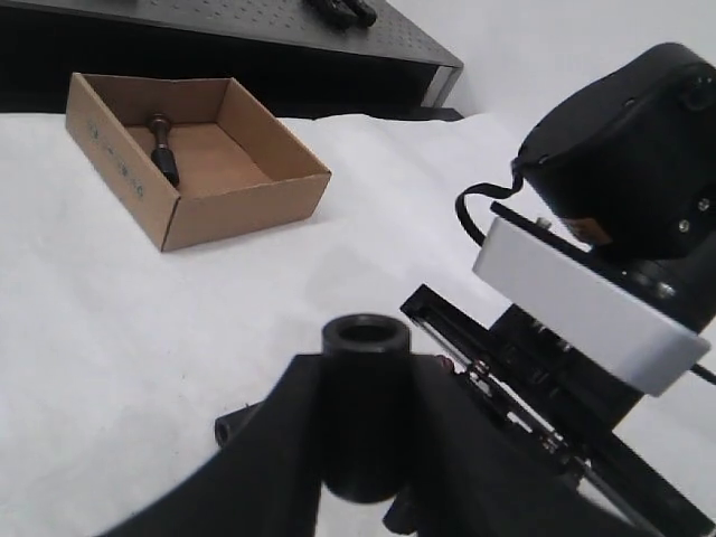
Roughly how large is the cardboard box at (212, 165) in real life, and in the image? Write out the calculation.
Physical size ≈ 17.9 cm
Endpoints: (92, 161), (327, 169)
Size in pixels = √((327 - 92)² + (169 - 161)²) = 235 px
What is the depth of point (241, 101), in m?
0.511
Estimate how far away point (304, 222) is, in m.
0.483
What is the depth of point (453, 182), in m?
0.676
